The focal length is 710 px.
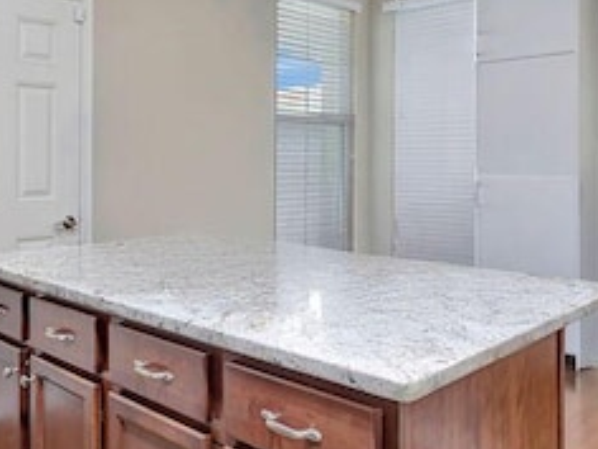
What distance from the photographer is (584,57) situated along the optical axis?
4.00 meters

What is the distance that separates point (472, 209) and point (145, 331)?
372cm

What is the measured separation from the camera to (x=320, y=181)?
17.1 ft

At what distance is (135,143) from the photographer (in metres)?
3.84

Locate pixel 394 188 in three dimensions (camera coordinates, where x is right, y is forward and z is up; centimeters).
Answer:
(72, 537, 28)

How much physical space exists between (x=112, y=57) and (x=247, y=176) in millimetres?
1207

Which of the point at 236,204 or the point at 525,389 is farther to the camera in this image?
the point at 236,204

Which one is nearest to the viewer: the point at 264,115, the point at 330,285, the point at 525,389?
the point at 525,389

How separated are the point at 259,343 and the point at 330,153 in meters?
4.12

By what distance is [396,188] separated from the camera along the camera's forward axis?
535 centimetres

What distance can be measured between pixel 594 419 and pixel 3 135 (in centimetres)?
306

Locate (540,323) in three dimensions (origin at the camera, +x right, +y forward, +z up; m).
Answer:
(0.45, 1.33, -0.18)

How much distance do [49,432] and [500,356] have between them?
1151 millimetres

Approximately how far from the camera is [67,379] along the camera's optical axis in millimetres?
1708

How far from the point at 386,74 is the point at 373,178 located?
0.80 m

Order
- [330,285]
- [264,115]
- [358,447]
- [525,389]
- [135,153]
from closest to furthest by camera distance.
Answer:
[358,447]
[525,389]
[330,285]
[135,153]
[264,115]

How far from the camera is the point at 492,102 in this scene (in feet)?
14.3

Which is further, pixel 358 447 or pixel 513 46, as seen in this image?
pixel 513 46

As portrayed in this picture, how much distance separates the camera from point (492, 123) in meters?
4.36

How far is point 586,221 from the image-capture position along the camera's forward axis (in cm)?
413

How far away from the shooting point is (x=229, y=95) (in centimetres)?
434

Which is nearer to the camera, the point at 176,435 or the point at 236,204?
the point at 176,435

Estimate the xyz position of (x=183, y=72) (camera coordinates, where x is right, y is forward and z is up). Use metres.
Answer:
(-0.67, 4.06, 0.90)
